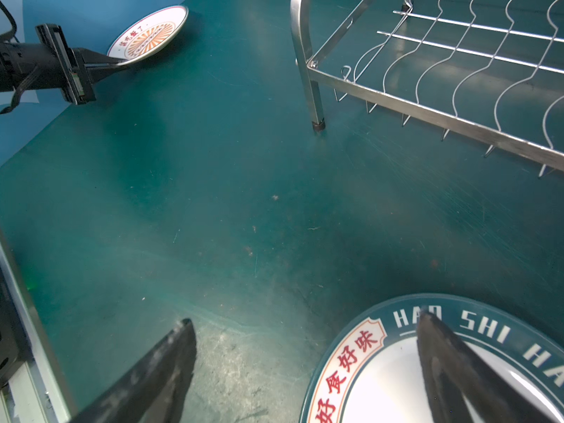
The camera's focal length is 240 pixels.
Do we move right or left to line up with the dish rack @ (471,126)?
right
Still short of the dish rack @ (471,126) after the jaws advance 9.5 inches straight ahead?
no
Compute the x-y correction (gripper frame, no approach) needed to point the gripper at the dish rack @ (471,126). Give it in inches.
right: 4.8 inches; up: 2.2 inches
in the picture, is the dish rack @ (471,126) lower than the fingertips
no
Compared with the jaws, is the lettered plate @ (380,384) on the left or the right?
right
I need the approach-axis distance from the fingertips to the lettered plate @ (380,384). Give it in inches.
1.6 inches
